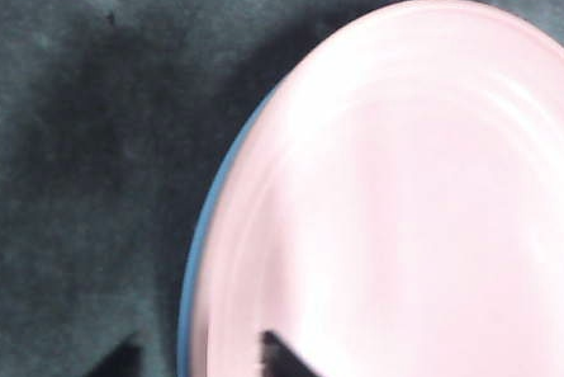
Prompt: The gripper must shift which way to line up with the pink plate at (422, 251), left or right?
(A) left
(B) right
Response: (B)

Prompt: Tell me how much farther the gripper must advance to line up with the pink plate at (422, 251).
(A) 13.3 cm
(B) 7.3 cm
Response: (B)

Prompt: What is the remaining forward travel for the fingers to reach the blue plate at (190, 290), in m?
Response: 0.018 m.

